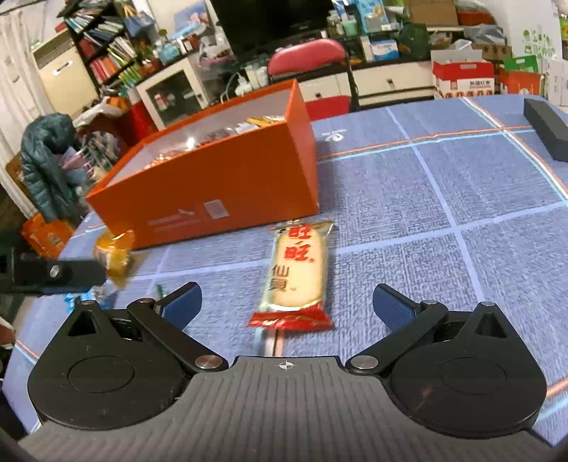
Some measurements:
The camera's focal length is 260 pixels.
can see the orange box: yes
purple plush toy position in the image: not in the image
pixel of the yellow-orange packet: (115,254)
3D dist pixel (318,251) to pixel (493,113) (m): 0.392
